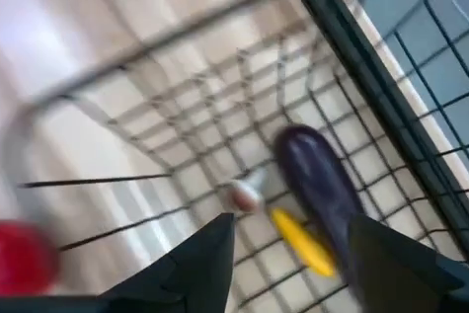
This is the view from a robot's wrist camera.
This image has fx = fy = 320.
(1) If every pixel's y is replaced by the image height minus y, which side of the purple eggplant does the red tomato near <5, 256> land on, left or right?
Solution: left
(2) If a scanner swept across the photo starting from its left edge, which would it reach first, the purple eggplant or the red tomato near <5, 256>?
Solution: the red tomato
